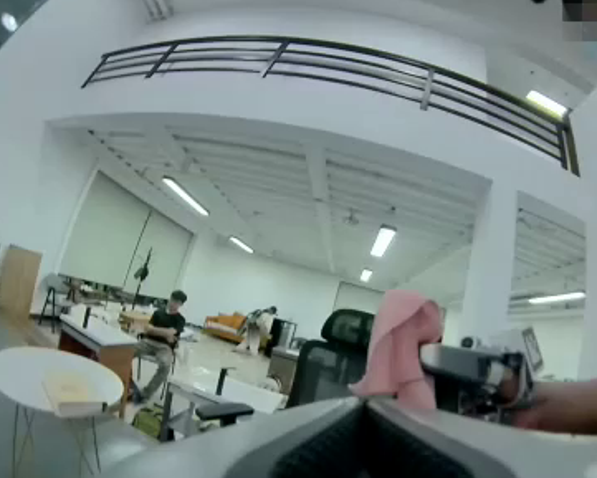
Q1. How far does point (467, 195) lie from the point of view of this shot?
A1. 2.27 m.

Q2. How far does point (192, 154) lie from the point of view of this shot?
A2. 3.52 m.

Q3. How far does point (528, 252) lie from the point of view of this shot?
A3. 2.63 m.

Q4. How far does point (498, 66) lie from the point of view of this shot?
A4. 3.51 m.

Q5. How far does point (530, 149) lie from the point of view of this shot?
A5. 1.90 m.

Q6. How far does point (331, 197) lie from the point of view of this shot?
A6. 3.45 m.

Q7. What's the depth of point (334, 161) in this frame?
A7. 2.66 m.

